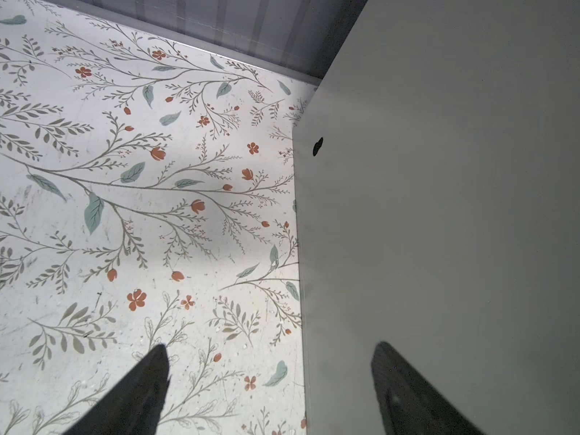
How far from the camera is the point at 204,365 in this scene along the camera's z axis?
8.63 inches

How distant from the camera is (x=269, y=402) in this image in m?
0.231

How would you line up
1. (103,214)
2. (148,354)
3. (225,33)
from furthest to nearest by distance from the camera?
(225,33)
(103,214)
(148,354)

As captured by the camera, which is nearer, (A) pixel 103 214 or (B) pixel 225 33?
(A) pixel 103 214

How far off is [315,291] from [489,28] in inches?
8.38

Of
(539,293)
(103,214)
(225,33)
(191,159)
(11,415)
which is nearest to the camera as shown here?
(539,293)

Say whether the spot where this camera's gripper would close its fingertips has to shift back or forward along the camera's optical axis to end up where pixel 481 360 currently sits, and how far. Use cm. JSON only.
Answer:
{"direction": "forward", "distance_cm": 2.2}

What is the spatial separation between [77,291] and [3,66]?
24.4 cm

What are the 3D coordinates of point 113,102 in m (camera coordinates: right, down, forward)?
(-0.208, -0.127, 0.270)

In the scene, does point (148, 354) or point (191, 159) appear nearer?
point (148, 354)

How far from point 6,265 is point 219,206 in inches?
7.38

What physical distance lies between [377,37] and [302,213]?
171 mm

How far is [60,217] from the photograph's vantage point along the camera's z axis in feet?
0.694

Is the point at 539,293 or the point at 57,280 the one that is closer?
the point at 539,293

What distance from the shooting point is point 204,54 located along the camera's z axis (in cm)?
34.9

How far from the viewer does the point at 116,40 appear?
0.980ft

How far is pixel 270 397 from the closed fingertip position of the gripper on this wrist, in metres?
0.178

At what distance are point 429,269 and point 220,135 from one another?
0.271 m

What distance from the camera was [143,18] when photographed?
34.9 cm

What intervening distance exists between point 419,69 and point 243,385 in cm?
27.5

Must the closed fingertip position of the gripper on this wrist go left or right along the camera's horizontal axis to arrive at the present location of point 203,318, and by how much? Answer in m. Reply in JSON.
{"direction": "left", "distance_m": 0.077}

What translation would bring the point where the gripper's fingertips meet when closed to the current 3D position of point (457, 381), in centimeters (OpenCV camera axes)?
(8.8, 2.3, 3.0)

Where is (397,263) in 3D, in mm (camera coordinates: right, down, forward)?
(68, 28, 163)

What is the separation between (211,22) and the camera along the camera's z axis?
36.6 centimetres

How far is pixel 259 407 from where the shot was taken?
0.226 metres

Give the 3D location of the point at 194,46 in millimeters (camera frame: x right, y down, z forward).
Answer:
(-143, -238, 352)

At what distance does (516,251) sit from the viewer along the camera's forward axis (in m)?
0.109
